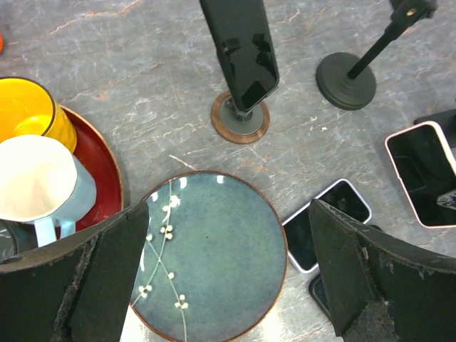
Is the red tray @ (100, 164) left or right of the gripper, and by how much, in cm? Roughly is fine. Reply in plain English.
Relative to the jaws, the side-to-side position of the red tray @ (100, 164) is 18 cm to the left.
If the gripper moves 19 cm in the direction it points, is it still short of the blue-green plate @ (214, 235), or not? Reply YES or NO.
NO
On which side, left or right, of the fingers is the blue-green plate @ (214, 235)? Reply in plain English.
In the photo, the blue-green plate @ (214, 235) is found to the left of the gripper.
Along the gripper's pointing direction, how far is the fingertip plane from the red tray @ (100, 164), in cm? Roughly is fine. Reply in plain English.
The approach depth from the fingertips to the red tray @ (100, 164) is about 17 cm.
